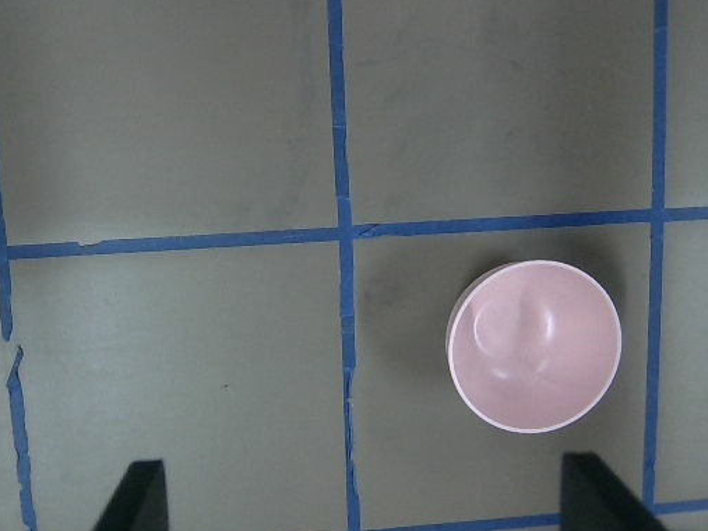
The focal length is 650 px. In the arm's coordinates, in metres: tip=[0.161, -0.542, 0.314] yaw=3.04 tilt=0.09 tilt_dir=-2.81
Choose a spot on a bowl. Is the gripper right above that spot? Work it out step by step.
Bowl: at (534, 327)
Where the gripper would land: (298, 289)
Offset right in the picture ≈ 0.172 m
Offset up in the picture ≈ -0.034 m
Picture right, in the arm's axes = (cos(yaw), sin(yaw)) = (cos(3.04), sin(3.04)) = (-0.995, 0.101)
Picture up, in the arm's axes = (-sin(yaw), cos(yaw)) = (-0.101, -0.995)
Move = offset right × picture right + offset up × picture up = 0.172 × (-0.995, 0.101) + (-0.034) × (-0.101, -0.995) = (-0.168, 0.051) m
Target = tip + move = (0.161, -0.542) + (-0.168, 0.051) = (-0.007, -0.491) m
Distance to move = √((-0.168)² + 0.051²) = 0.176 m
Lined up (within 0.02 m)? 0.176 ≥ 0.02, so no
